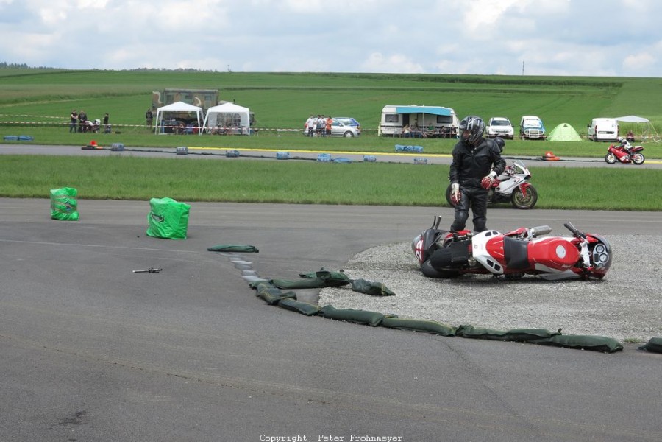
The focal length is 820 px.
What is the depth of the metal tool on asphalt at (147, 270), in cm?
1064.1
